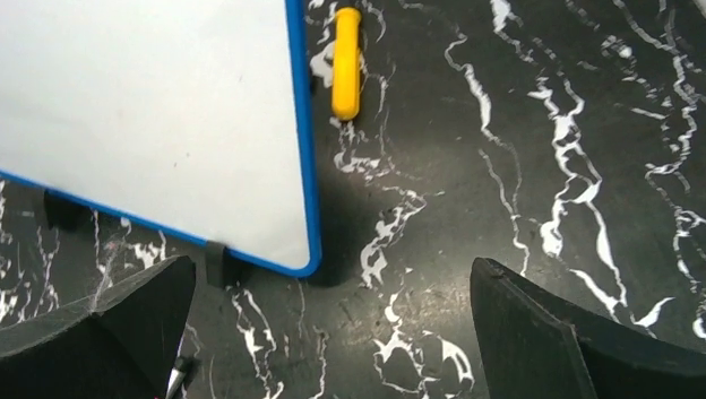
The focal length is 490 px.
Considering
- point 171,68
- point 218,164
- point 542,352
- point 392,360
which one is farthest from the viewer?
point 392,360

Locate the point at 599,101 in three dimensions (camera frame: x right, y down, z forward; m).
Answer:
(0.152, -0.061, 0.303)

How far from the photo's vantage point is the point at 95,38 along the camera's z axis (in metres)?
0.243

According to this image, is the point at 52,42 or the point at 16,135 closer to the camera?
the point at 52,42

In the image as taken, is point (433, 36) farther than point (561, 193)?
Yes

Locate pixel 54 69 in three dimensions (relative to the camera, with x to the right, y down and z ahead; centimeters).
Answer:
(-16.5, -7.2, 27.1)

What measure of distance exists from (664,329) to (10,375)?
287mm

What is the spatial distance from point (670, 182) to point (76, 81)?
338mm

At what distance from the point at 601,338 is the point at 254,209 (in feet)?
0.687

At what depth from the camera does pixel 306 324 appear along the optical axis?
11.90 inches

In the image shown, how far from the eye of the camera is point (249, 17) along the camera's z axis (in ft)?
0.650

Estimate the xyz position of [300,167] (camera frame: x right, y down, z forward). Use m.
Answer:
(-0.025, -0.015, 0.234)

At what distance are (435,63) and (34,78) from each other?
248 mm

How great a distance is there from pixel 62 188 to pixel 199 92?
0.175 m

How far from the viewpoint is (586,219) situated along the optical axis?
282 millimetres

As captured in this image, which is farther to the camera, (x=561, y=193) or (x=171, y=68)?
(x=561, y=193)

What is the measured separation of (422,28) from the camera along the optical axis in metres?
0.350

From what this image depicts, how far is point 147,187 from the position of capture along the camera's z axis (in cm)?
29.7

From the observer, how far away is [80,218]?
0.369 metres

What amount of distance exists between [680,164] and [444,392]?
0.188 meters

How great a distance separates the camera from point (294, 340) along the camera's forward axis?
301 mm

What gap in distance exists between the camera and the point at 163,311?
0.408 feet

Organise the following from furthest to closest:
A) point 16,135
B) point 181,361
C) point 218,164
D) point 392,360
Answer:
point 16,135 → point 181,361 → point 392,360 → point 218,164
